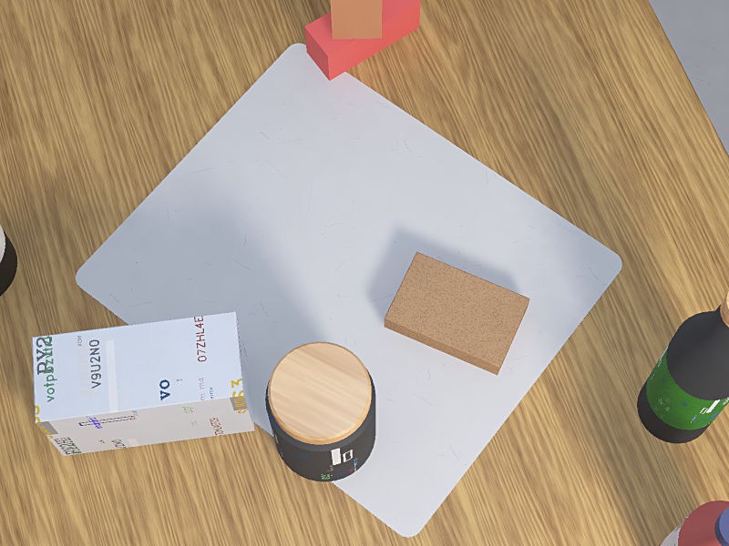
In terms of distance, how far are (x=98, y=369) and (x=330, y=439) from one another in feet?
0.604

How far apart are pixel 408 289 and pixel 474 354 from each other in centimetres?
7.7

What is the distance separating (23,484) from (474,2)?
58.8cm

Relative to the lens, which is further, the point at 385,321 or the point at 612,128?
the point at 612,128

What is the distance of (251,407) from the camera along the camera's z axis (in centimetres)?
104.6

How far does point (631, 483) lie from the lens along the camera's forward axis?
102.5 cm

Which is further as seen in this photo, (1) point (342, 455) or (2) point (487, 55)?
(2) point (487, 55)

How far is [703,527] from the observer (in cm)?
88.4

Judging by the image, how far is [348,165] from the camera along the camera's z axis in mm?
1136

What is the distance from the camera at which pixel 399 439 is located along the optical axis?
103.9cm

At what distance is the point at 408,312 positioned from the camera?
3.471ft

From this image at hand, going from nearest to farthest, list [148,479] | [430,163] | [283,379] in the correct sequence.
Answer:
[283,379] → [148,479] → [430,163]

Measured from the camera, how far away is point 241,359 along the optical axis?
3.212 feet

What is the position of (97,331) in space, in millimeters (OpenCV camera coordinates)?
(-201, 44, 976)

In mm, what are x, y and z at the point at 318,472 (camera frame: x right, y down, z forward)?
(-35, 153, 994)

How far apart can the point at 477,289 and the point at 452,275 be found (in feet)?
0.080

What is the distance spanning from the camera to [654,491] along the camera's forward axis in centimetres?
102.3
